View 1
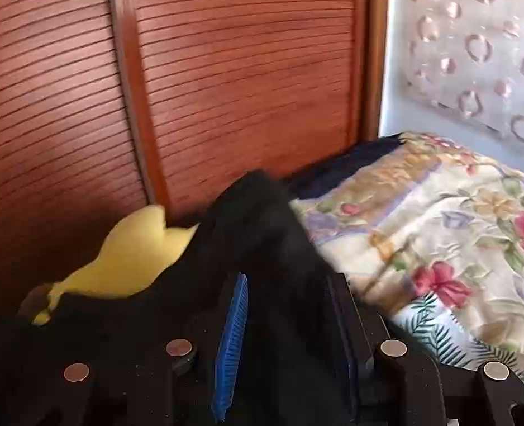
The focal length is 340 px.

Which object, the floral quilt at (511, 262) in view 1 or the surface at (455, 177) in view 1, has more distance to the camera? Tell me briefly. the surface at (455, 177) in view 1
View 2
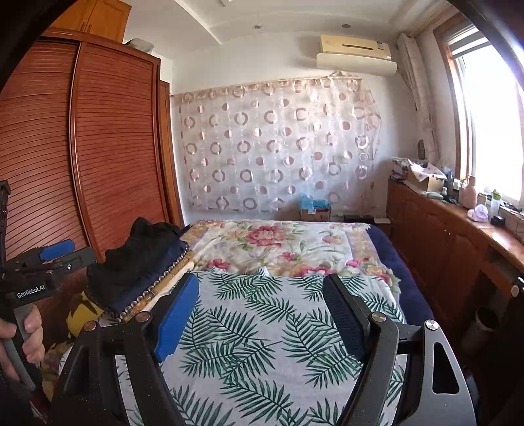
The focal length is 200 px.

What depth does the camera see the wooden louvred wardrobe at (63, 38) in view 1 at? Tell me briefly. 0.533 m.
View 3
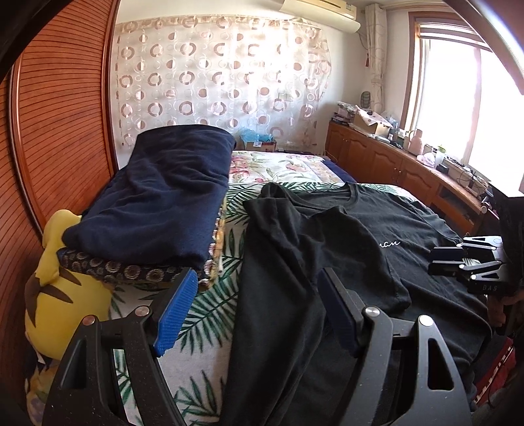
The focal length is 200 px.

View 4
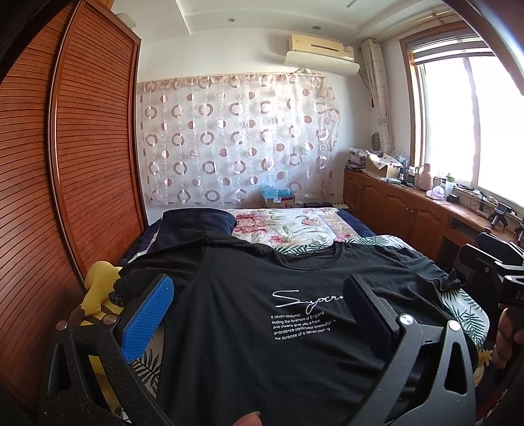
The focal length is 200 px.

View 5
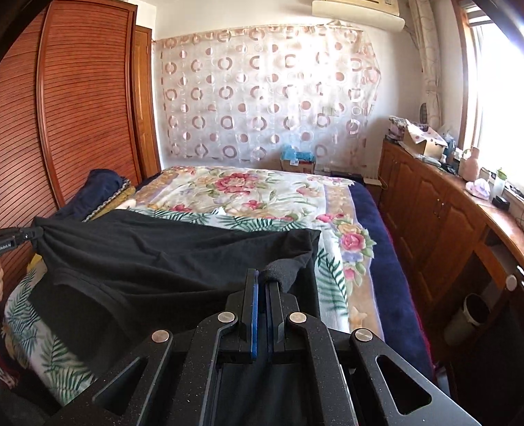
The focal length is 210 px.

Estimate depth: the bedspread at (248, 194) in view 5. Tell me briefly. I'd estimate 1.256 m.
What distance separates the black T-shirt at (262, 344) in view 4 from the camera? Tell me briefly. Estimated at 0.252 m.
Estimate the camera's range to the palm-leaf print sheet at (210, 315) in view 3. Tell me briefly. That's 0.176 m.
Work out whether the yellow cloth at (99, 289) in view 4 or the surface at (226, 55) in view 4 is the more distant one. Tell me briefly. Looks like the surface at (226, 55) in view 4.
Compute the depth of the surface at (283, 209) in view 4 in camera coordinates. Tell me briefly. That's 1.579 m.
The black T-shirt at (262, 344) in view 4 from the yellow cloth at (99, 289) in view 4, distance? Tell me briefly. Best guess: 0.466 m.
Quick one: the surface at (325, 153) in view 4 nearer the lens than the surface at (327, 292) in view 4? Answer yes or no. No
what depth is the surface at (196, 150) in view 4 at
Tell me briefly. I'd say 1.927 m.
